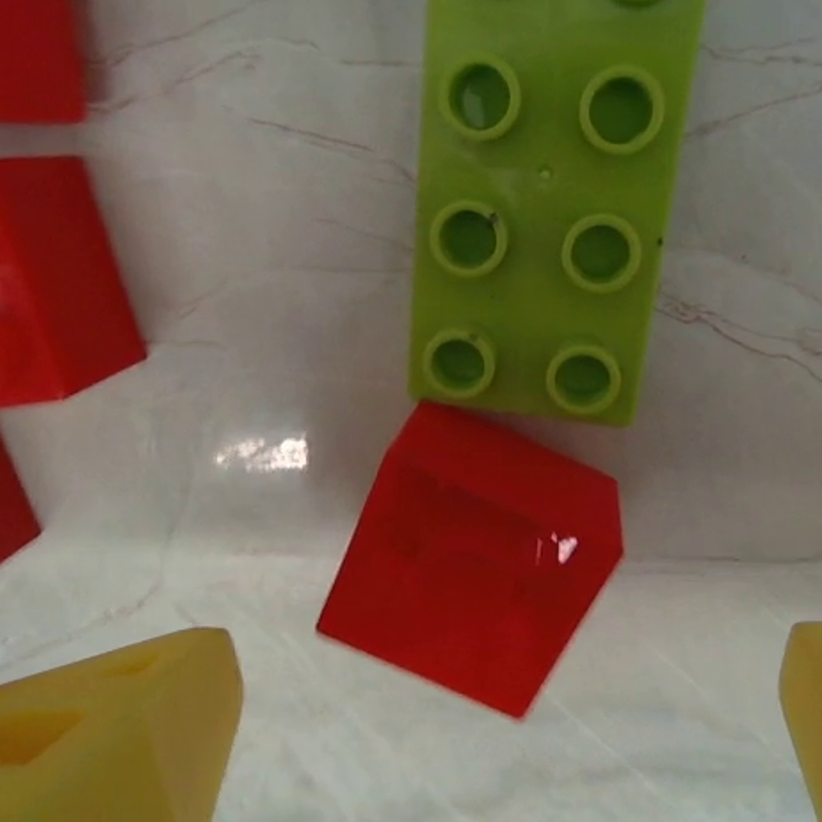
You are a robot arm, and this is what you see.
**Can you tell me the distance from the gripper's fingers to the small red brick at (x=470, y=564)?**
0.015 m.

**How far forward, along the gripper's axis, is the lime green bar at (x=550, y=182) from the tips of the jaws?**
0.019 m.

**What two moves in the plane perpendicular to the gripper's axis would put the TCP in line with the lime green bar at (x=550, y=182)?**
0.005 m to the right and 0.059 m up.

